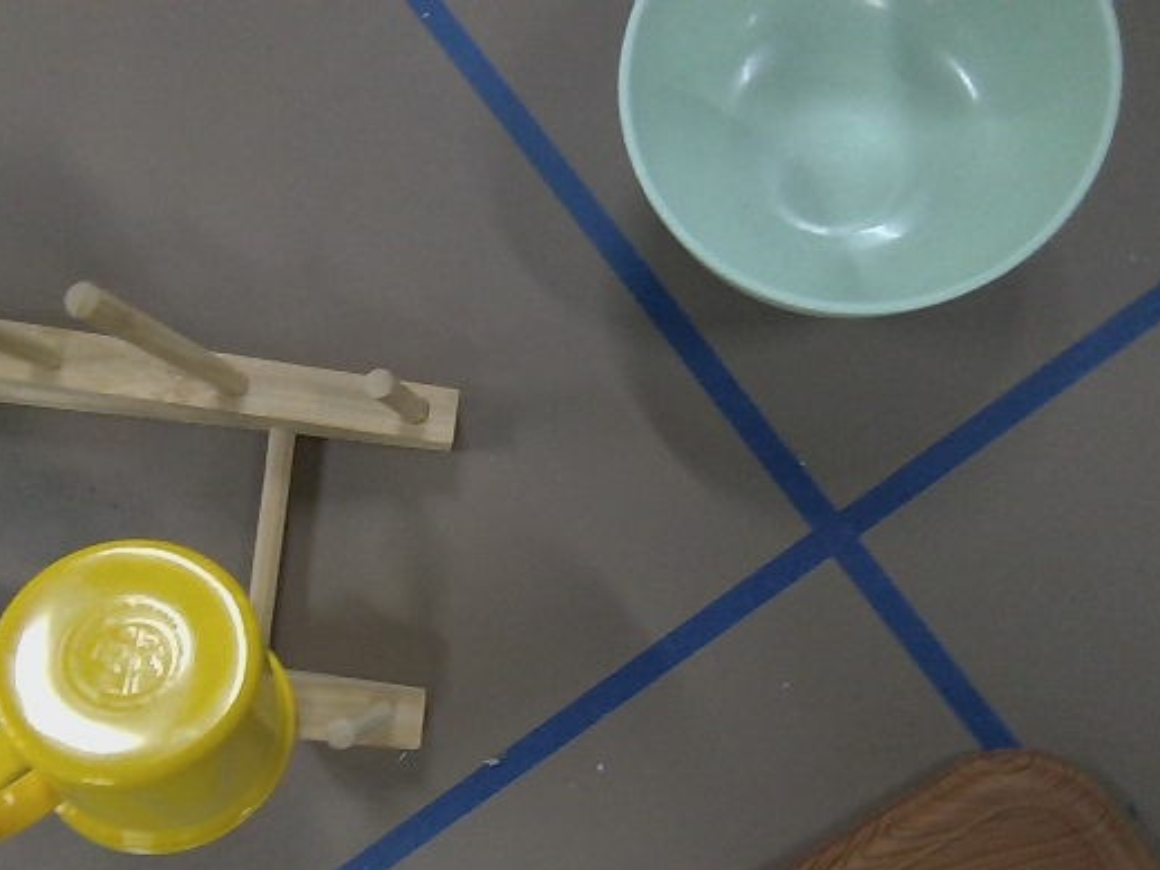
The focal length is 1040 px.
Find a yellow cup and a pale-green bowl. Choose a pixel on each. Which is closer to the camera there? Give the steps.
Yellow cup: pixel (139, 694), depth ≈ 25.4 cm
Pale-green bowl: pixel (861, 157), depth ≈ 32.8 cm
Compare the depths: 25.4 < 32.8
Answer: yellow cup
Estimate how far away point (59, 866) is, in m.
0.372
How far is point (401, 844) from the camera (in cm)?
35.3
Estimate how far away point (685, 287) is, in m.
0.346
